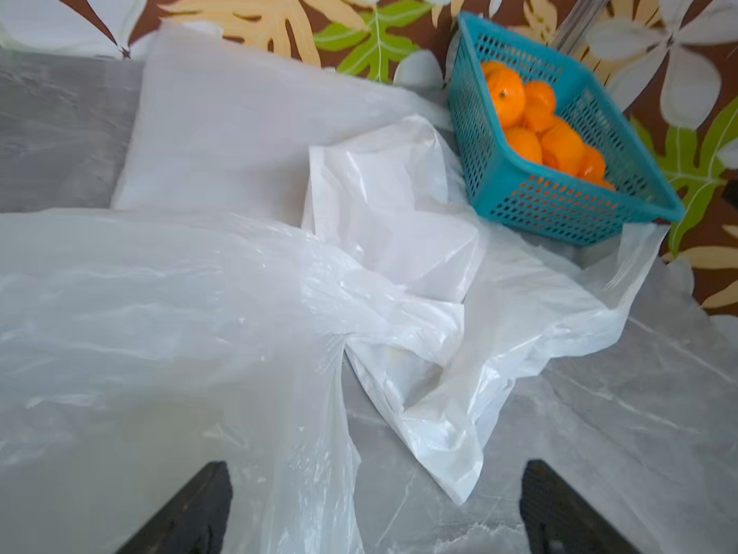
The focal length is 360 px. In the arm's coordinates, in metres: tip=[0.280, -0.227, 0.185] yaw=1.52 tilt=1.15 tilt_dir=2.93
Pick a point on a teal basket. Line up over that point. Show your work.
Teal basket: pixel (522, 194)
Where the gripper would land: (290, 530)
Gap right in the picture ≈ 0.210 m
Gap up in the picture ≈ 0.300 m
Picture right, in the arm's axes = (cos(yaw), sin(yaw)) = (cos(1.52), sin(1.52)) = (0.051, 0.999)
Picture up, in the arm's axes = (-sin(yaw), cos(yaw)) = (-0.999, 0.051)
Move = gap right × picture right + gap up × picture up = 0.210 × (0.051, 0.999) + 0.300 × (-0.999, 0.051) = (-0.289, 0.225) m
Target = tip + move = (0.280, -0.227) + (-0.289, 0.225) = (-0.009, -0.002) m
Distance to move = √((-0.289)² + 0.225²) = 0.366 m
Lined up before moving (within 0.02 m)? 0.366 ≥ 0.02, so no
